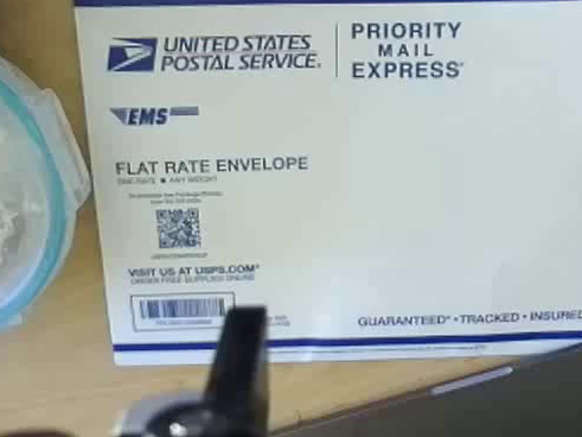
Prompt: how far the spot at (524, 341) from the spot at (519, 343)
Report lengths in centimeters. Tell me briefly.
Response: 0.3 centimeters or so.

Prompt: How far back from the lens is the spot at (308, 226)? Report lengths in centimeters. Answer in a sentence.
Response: It's 52.6 centimeters away.

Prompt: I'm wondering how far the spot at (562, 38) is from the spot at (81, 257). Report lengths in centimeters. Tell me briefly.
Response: About 31.0 centimeters.

